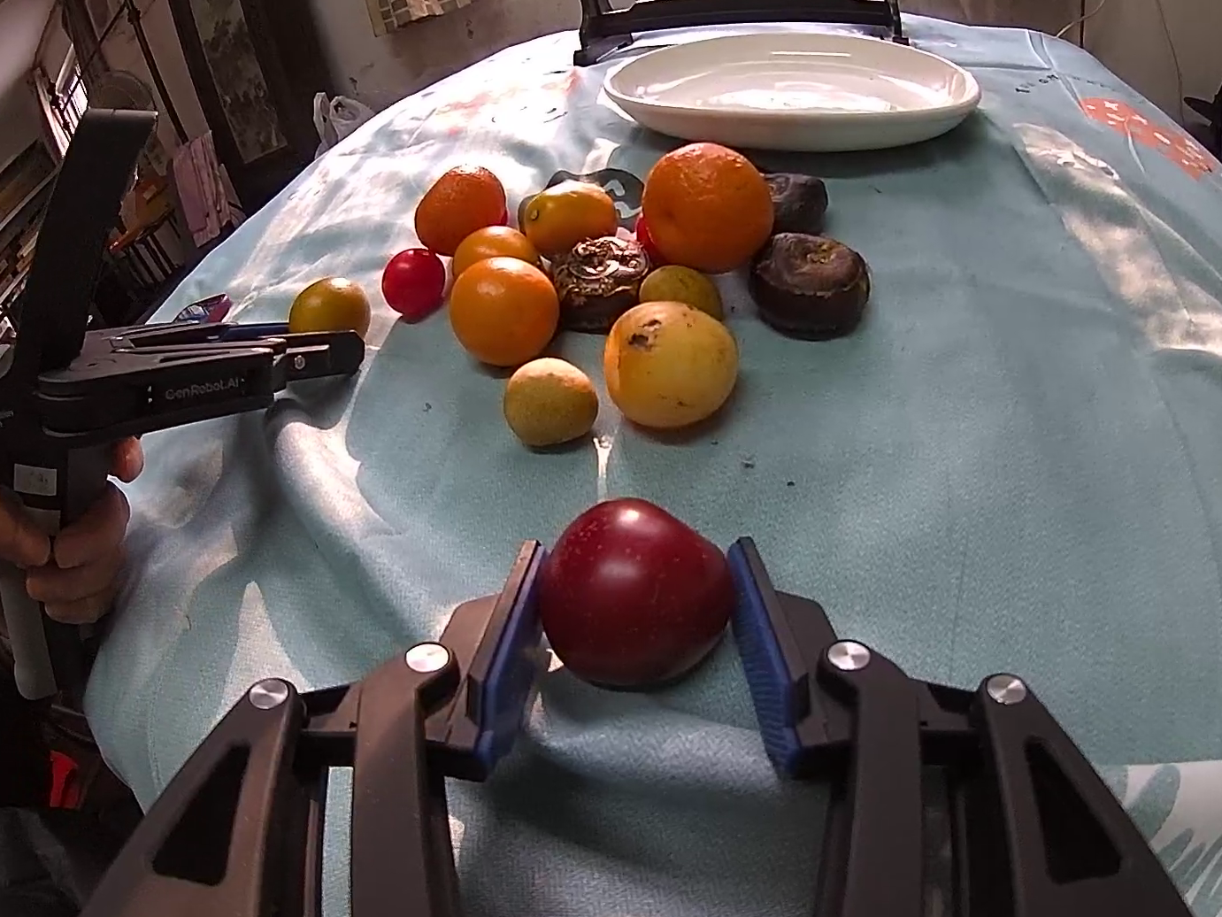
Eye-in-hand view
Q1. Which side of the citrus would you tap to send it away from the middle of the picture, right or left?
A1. right

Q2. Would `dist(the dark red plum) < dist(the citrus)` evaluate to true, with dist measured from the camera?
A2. yes

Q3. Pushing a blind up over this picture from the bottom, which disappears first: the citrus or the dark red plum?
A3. the dark red plum

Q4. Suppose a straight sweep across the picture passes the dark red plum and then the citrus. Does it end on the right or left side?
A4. left

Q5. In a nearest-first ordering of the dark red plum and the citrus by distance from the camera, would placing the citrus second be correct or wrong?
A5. correct

